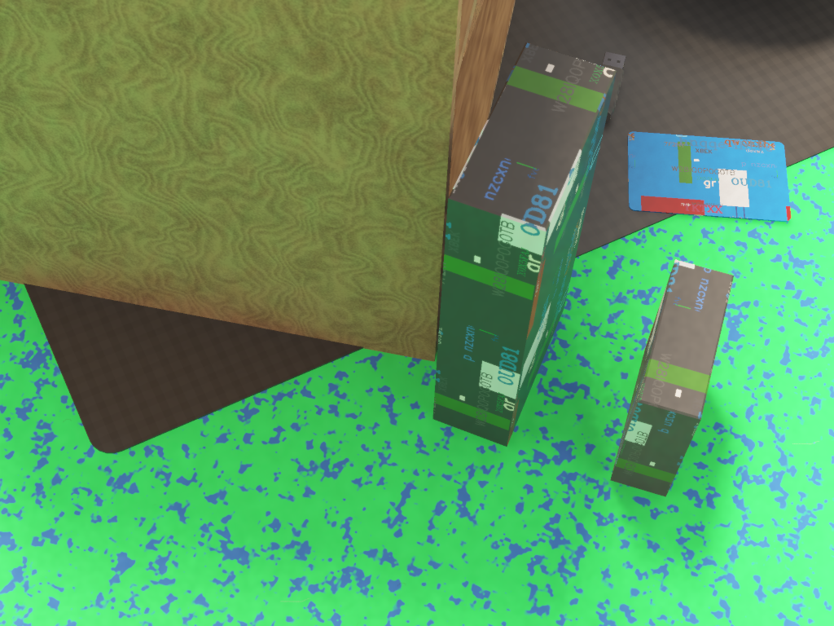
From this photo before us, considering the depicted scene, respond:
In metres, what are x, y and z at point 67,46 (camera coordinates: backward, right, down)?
(-0.490, -0.133, -0.101)

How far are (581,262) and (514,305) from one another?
0.554ft

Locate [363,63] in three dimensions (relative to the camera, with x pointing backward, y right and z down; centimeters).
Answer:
(-46.4, -1.9, -9.0)

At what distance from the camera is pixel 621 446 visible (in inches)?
22.68

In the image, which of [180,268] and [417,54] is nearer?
[417,54]

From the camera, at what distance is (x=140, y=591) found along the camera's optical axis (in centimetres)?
56.9

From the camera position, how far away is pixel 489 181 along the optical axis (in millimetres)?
471

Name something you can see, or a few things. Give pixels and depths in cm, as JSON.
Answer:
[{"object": "card", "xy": [708, 177], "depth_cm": 69.6}]

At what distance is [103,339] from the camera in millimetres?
635

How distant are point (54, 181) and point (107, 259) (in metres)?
0.06

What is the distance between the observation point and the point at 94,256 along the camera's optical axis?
0.61 metres

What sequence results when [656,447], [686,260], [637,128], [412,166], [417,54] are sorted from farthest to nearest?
1. [637,128]
2. [686,260]
3. [656,447]
4. [412,166]
5. [417,54]

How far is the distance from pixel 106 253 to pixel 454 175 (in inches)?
7.39

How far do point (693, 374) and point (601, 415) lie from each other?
8.6 centimetres

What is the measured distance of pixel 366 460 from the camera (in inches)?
23.83

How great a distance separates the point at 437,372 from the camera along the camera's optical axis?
0.58 meters

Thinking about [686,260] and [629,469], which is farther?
[686,260]

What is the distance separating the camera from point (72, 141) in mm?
540
